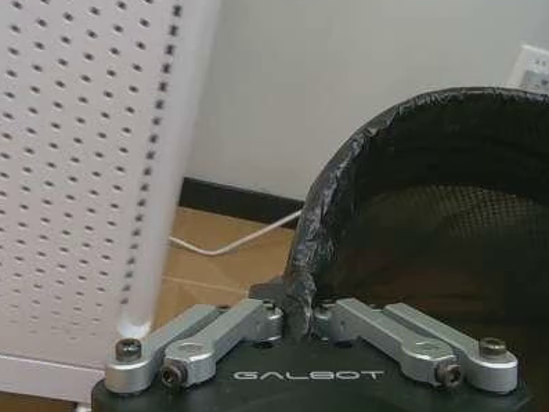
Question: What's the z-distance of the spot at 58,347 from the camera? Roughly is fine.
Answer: 466mm from the camera.

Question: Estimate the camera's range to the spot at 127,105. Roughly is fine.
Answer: I'd say 378mm.

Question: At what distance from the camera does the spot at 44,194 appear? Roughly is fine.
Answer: The camera is 400mm from the spot at 44,194.

